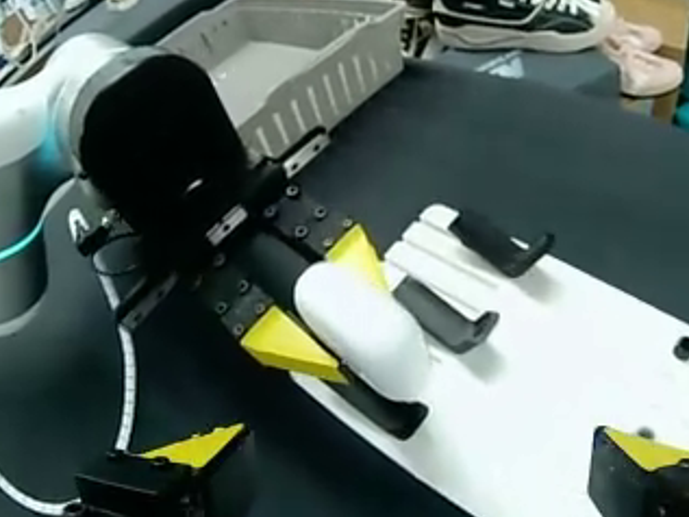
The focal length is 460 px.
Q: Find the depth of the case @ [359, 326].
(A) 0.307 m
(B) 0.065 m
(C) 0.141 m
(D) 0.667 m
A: C
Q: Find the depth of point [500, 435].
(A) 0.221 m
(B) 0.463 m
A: A
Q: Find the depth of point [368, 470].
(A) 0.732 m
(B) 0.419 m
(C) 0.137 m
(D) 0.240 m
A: D
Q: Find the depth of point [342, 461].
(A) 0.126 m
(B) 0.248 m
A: B
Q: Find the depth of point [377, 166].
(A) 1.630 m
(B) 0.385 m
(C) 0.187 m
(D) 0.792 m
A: B
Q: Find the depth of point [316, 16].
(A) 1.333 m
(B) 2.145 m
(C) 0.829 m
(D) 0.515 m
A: D
